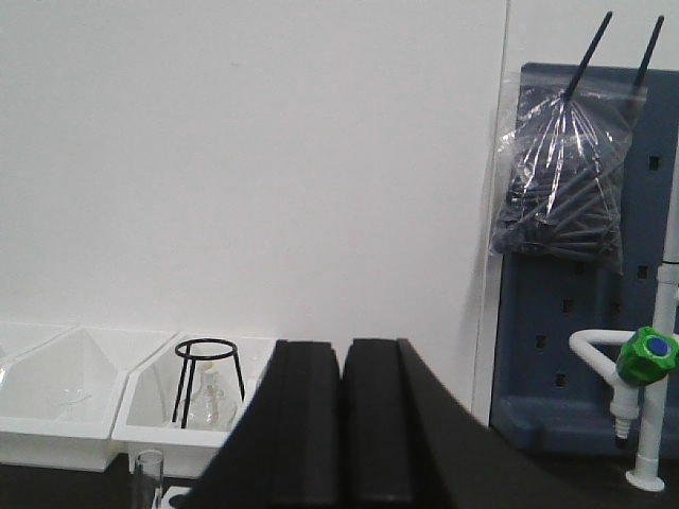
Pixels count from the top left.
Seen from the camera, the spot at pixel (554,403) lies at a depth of 31.3 inches.
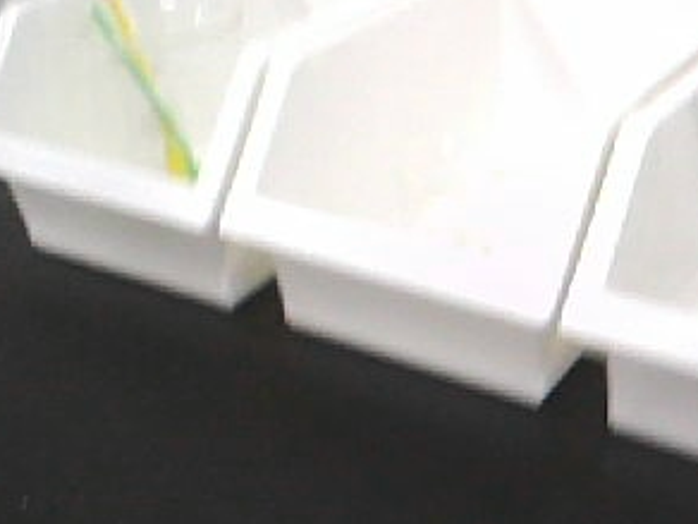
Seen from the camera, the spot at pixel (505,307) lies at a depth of 16.9 inches.
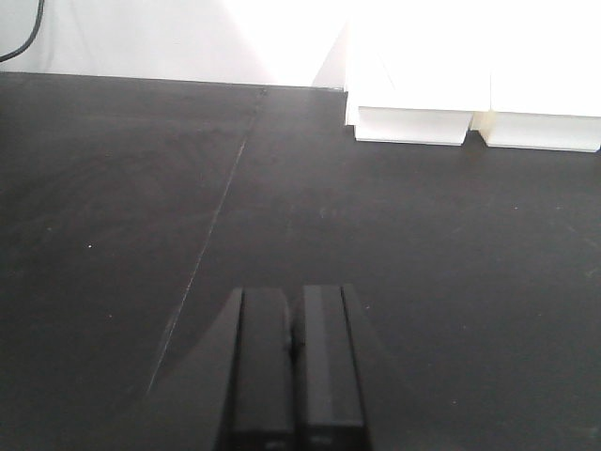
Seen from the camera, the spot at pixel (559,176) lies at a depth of 20.0 inches.
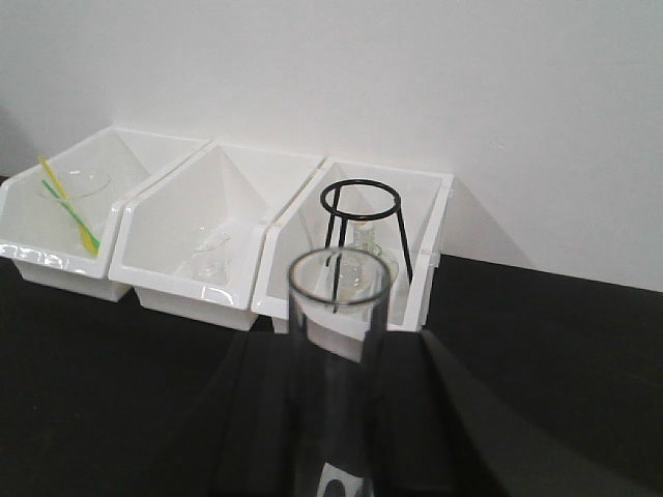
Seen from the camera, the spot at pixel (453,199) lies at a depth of 24.7 inches.
